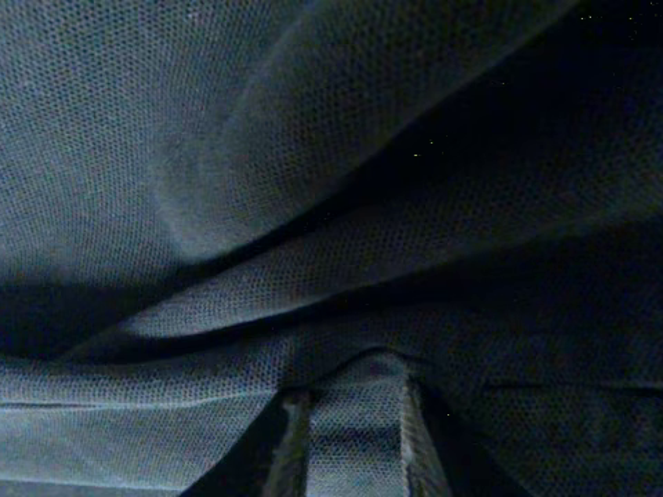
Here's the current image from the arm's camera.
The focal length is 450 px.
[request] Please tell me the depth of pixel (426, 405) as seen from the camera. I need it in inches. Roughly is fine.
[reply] ~3 in.
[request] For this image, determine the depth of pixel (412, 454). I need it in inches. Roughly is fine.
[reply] ~3 in.
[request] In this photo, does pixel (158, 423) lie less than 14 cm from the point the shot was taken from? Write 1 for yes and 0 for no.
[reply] 1
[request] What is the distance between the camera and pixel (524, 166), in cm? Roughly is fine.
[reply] ~7 cm.
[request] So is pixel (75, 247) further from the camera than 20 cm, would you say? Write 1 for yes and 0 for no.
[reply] 0
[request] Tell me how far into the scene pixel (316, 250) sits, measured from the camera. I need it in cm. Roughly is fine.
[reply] ~8 cm.
